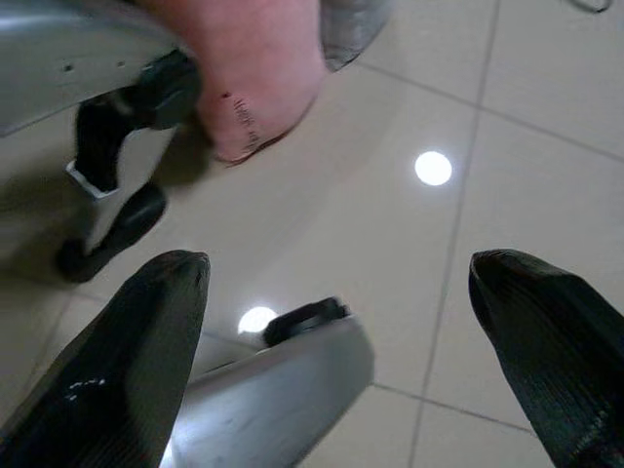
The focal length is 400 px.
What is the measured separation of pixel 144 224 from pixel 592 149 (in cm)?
83.6

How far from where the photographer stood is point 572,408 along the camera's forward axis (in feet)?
0.214

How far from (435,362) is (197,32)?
0.568 m

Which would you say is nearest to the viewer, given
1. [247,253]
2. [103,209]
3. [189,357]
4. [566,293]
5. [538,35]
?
[566,293]

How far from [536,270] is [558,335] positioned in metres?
0.015

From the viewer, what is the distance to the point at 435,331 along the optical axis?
642 mm

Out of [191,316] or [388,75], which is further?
[388,75]

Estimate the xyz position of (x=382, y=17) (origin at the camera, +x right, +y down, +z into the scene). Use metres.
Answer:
(0.127, -0.380, 0.707)

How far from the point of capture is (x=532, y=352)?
0.075 metres

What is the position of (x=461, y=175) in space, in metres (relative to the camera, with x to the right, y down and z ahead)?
(0.273, -0.098, 0.719)

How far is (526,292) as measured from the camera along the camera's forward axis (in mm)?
76

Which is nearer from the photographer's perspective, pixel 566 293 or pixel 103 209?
pixel 566 293

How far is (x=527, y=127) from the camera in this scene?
0.767 meters

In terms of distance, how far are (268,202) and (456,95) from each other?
425 mm

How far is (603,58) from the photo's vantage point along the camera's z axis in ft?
2.700

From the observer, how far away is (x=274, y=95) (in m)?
0.556

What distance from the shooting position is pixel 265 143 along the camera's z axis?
0.666m

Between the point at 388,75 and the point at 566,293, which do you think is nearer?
the point at 566,293

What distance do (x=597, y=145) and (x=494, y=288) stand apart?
88.5cm

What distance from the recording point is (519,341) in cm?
8.1

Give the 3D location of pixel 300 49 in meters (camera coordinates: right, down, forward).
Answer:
(-0.014, -0.239, 0.524)

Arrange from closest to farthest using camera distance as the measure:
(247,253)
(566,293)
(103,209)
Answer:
1. (566,293)
2. (103,209)
3. (247,253)
